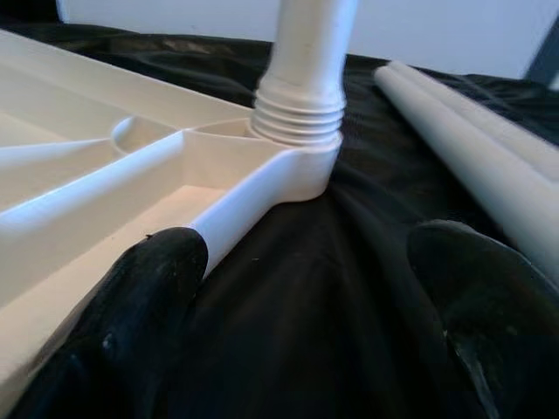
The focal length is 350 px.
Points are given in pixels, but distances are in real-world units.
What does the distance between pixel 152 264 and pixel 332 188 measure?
15.7cm

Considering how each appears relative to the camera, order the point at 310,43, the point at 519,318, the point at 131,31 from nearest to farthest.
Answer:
1. the point at 519,318
2. the point at 310,43
3. the point at 131,31

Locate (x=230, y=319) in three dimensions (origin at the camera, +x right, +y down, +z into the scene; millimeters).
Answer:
(-18, 42, 130)

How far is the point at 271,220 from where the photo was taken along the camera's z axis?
0.188 metres

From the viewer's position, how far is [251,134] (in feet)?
0.628

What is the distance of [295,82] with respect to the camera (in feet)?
0.574

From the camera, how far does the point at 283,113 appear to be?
180 mm

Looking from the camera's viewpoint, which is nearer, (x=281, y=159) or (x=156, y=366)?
(x=156, y=366)

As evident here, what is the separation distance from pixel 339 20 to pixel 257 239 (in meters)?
0.110

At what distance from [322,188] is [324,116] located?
44 millimetres

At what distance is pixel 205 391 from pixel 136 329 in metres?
0.056

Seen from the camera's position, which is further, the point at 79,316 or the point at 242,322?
the point at 242,322

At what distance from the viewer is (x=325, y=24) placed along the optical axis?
161 millimetres

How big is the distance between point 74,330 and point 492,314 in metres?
0.076

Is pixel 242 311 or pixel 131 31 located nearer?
pixel 242 311

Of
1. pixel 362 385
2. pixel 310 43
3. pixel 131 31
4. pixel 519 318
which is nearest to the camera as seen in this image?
pixel 519 318

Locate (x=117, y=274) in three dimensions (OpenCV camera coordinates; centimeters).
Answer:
(-3.3, 1.4, 7.2)

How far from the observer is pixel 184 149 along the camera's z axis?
7.24 inches

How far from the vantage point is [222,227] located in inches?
5.25

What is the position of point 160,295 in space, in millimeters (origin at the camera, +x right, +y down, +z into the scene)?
(-23, 18, 69)

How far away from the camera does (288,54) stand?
17.1 cm

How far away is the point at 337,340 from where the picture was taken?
12.6 cm

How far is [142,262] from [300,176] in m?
0.128
